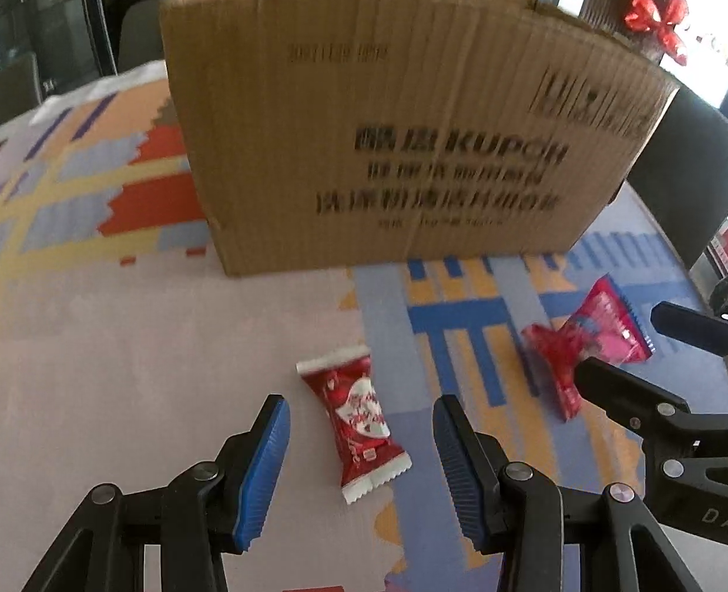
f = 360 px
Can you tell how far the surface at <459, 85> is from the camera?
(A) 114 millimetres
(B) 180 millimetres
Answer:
A
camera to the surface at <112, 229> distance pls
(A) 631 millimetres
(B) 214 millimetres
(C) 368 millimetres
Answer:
B
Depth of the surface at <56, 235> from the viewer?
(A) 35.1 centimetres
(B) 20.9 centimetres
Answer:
B
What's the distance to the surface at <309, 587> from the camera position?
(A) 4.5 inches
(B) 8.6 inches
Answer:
A
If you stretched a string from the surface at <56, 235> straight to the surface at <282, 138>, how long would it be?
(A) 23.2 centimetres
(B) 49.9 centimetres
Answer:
A
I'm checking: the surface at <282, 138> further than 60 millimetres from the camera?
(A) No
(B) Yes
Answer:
B
